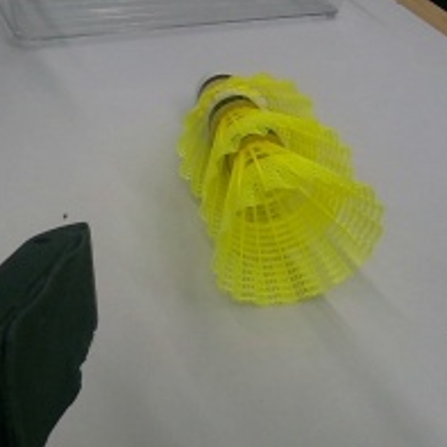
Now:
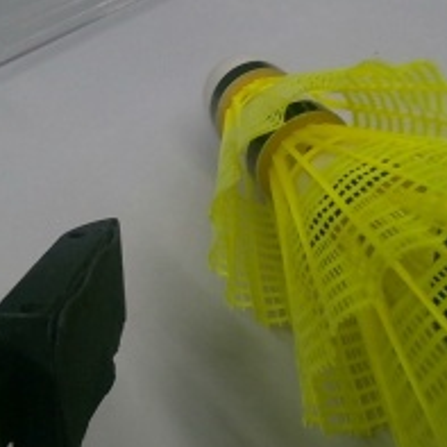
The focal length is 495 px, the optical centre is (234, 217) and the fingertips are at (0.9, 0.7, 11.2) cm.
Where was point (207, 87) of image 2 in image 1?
[200, 83]
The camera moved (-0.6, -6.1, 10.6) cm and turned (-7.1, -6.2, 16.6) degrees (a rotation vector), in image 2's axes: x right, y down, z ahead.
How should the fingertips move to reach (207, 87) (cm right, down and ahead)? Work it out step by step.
Same point in image 1: (200, 83)
Lens distortion: small
Corrected for the turn = (200, 83) rotated by (7.1, 6.2, -16.6) degrees = (205, 25)
Disparity in y = 25 - 87 = -62 px
Pixels from centre = 25 - 217 = -192 px
Depth = (focal length × move down - pixels from centre × move ahead) / disparity = (495 × (-6.1) - (-192) × 10.6) / (-62) = (-3019.5 - (-2035.2)) / (-62) = -984.3 / (-62) = 15.9 cm
Right of the camera = (x - centre x) × depth / focal length = (207 - 234) × 15.9 / 495 = -0.9 cm
Down from the camera = (y - centre y) × depth / focal length = (87 - 217) × 15.9 / 495 = -4.2 cm
From the fingertips = (right, down, depth) - fingertips = (-0.9, -4.2, 15.9) - (0.9, 0.7, 11.2) = (-1.8, -4.9, 4.7) cm
Between the fingers? no
